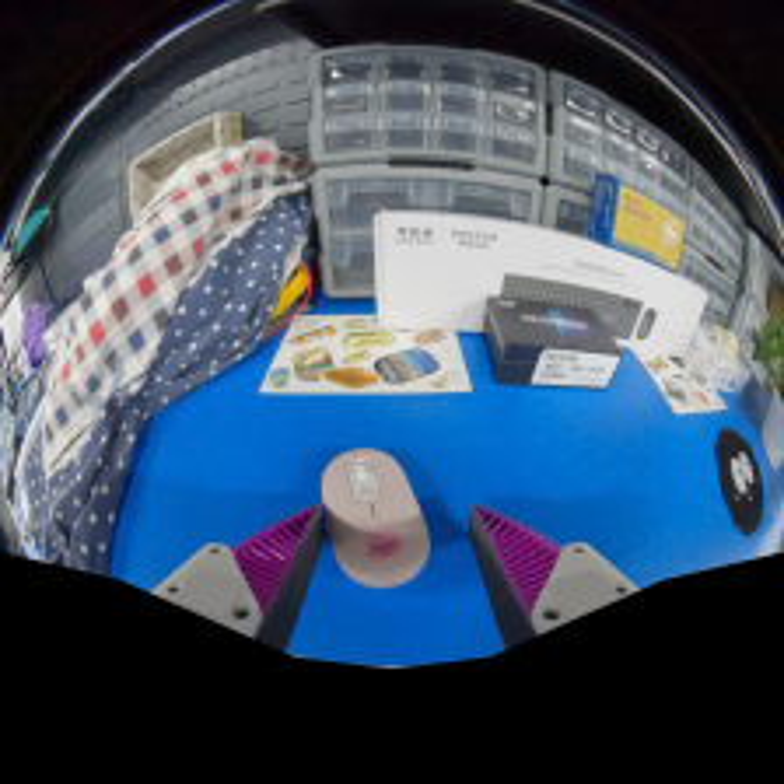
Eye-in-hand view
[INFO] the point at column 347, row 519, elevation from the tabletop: 4.3 centimetres
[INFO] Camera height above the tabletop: 20.3 centimetres
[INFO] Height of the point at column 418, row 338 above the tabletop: 0.0 centimetres
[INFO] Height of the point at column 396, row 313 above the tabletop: 2.5 centimetres
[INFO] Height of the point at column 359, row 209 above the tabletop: 13.8 centimetres
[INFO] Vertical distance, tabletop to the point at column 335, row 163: 20.3 centimetres
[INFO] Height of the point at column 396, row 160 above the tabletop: 20.2 centimetres
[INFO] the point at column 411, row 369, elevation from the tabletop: 0.0 centimetres
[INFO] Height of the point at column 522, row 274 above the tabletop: 8.6 centimetres
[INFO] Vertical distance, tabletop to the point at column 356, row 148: 22.1 centimetres
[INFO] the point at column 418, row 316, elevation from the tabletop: 2.1 centimetres
